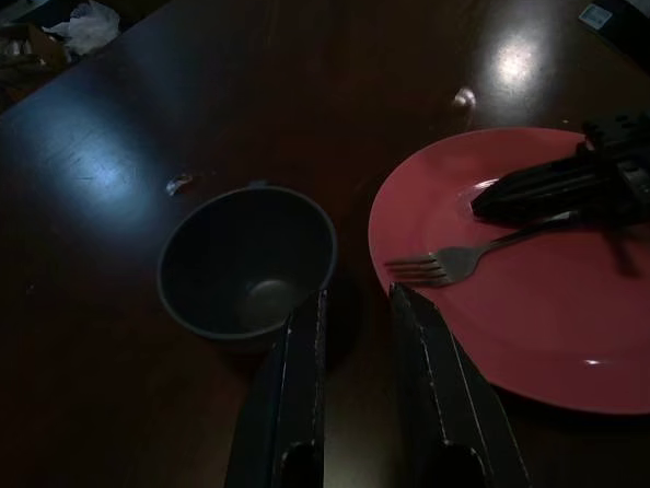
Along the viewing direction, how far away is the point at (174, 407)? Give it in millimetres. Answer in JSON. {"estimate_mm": 263}
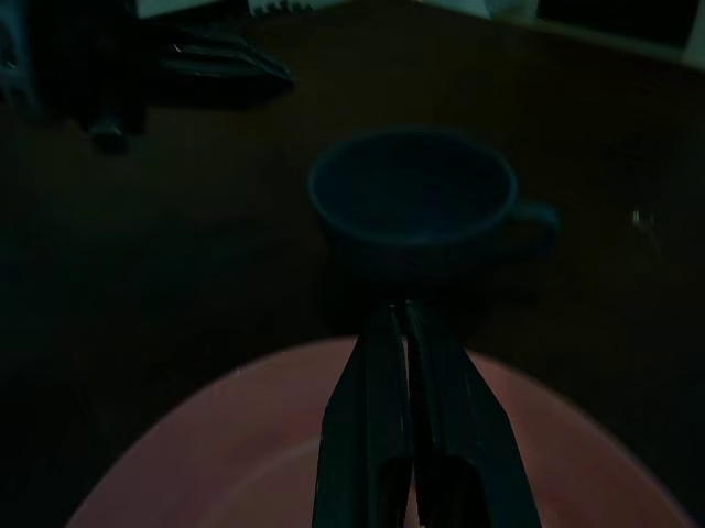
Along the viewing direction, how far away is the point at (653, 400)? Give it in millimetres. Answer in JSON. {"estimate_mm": 191}
